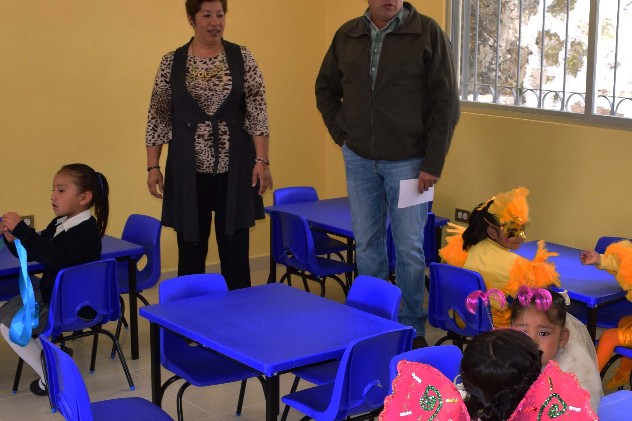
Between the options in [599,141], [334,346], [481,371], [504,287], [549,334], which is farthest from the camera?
[599,141]

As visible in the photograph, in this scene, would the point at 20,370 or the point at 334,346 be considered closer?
the point at 334,346

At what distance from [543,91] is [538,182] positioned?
55 centimetres

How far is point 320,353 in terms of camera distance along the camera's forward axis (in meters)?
3.53

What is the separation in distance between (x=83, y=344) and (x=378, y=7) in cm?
243

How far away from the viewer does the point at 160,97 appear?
16.9 feet

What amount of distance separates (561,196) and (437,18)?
145 centimetres

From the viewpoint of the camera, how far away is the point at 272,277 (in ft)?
18.5

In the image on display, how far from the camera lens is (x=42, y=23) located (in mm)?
6112

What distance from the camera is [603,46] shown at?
564cm

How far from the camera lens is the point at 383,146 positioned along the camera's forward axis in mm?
5074

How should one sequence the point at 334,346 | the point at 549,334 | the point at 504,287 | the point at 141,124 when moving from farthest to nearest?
the point at 141,124, the point at 504,287, the point at 334,346, the point at 549,334

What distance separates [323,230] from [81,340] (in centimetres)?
148

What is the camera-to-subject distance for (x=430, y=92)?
5.09 m

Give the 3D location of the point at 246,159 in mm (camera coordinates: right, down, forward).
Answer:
(-349, -263, 5198)

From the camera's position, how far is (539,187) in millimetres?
5935

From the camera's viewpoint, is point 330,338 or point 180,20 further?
point 180,20

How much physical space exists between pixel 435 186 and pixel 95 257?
251 centimetres

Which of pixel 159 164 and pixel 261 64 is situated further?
pixel 261 64

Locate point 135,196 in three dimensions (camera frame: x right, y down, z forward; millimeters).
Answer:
(-1166, -87, 6621)

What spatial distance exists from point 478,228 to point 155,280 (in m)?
1.92

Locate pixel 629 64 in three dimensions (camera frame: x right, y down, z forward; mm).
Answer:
(1749, -814, 5532)

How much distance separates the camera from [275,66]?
7108 millimetres
